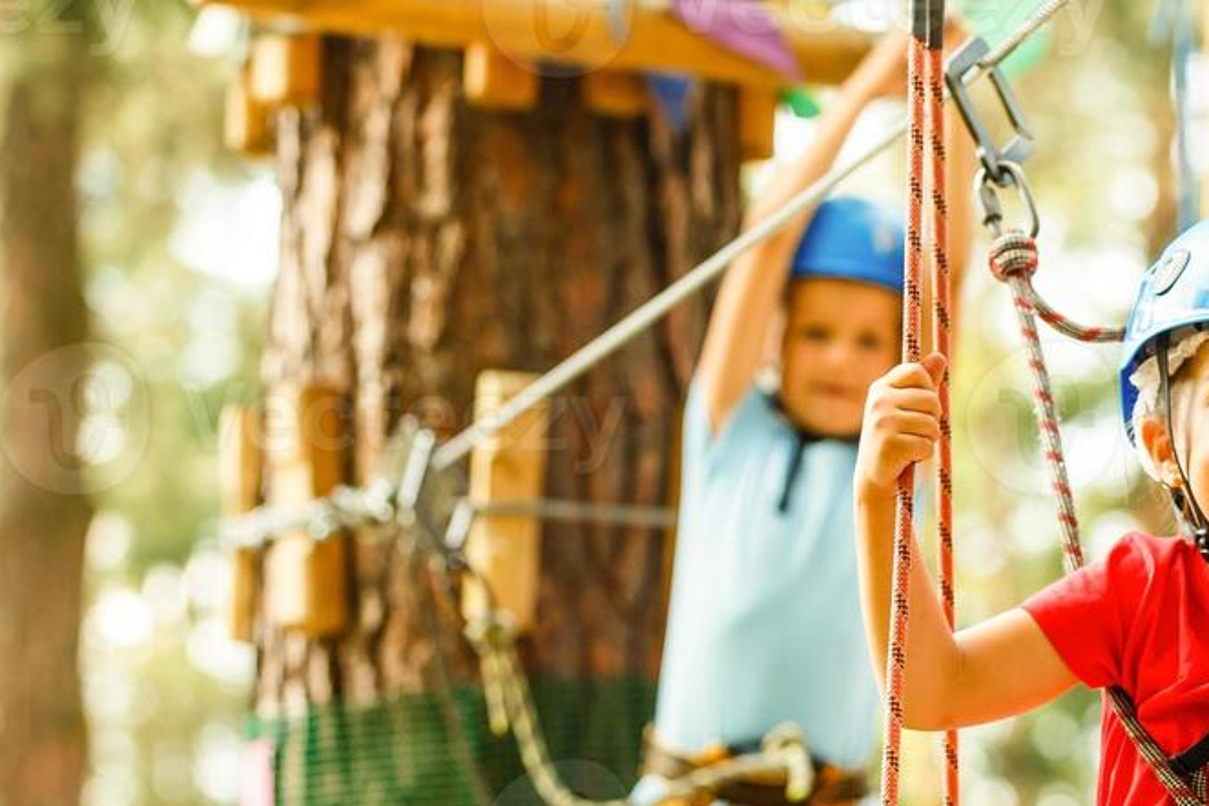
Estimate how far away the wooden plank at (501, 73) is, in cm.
1110.9
